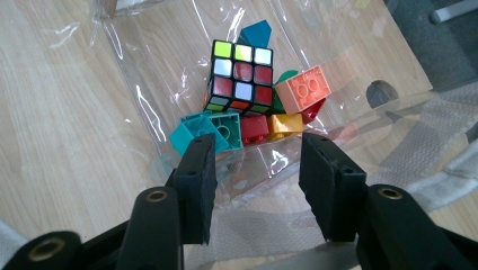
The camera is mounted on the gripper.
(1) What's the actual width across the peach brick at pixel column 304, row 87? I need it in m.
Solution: That'd be about 0.033 m.
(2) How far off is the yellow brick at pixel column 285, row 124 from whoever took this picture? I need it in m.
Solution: Roughly 0.243 m.
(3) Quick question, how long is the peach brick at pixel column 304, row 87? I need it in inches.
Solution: Roughly 2.0 in.
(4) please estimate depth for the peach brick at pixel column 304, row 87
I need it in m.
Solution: The depth is 0.239 m.
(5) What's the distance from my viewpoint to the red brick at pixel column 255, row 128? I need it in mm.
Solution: Roughly 235 mm.
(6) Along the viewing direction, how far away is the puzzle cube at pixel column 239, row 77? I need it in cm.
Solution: About 21.3 cm from the camera.
